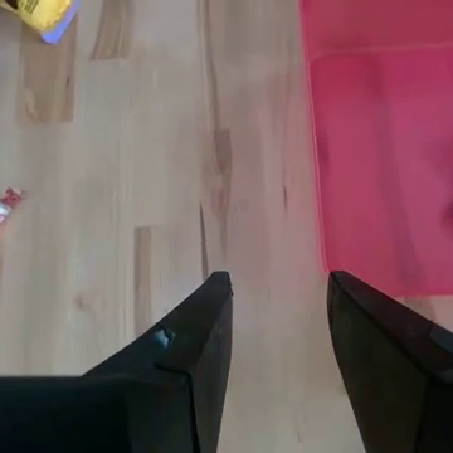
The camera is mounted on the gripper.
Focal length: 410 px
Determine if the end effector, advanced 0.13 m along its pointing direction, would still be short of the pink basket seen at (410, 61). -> Yes
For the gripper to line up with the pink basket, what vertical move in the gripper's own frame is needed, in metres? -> up: 0.062
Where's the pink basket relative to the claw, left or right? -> right
